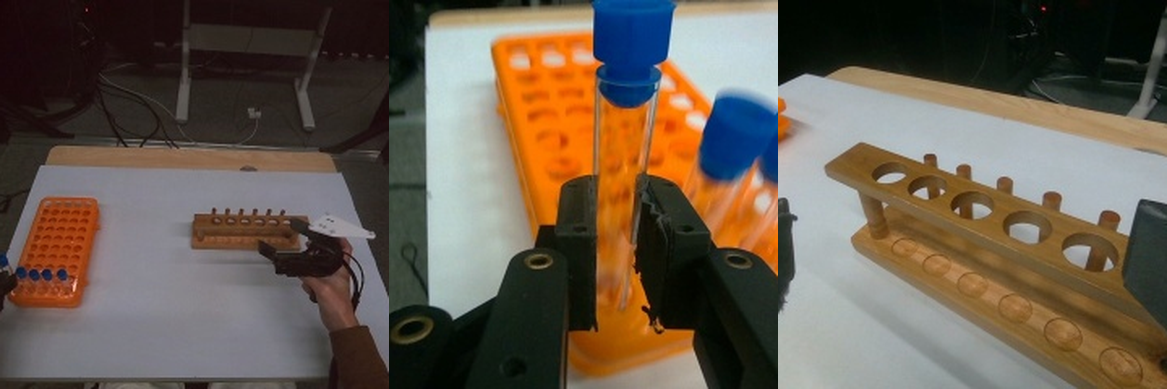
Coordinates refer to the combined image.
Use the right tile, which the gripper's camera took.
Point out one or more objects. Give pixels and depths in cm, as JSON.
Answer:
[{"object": "wooden rack", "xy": [984, 235], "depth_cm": 16.9}]

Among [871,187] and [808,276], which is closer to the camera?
[871,187]

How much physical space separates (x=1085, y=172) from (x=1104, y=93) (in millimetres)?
1683

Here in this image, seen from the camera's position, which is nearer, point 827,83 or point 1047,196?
point 1047,196

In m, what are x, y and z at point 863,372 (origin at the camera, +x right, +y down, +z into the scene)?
(-0.065, 0.106, 0.203)

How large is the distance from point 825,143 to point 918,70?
139.0cm

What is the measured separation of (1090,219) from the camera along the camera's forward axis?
295 millimetres

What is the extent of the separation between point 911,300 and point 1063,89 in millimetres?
1852

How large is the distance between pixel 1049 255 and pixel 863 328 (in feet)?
0.45

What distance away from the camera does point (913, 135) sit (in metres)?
0.41

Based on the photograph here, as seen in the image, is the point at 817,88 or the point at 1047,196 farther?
the point at 817,88

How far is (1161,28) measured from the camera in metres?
1.44

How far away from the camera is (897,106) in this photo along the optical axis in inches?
18.64

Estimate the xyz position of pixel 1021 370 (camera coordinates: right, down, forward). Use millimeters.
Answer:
(27, 100, 205)

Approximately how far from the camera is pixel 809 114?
1.548ft

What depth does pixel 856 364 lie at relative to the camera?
0.678ft

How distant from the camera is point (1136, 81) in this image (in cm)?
192.5

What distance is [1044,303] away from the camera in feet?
0.72
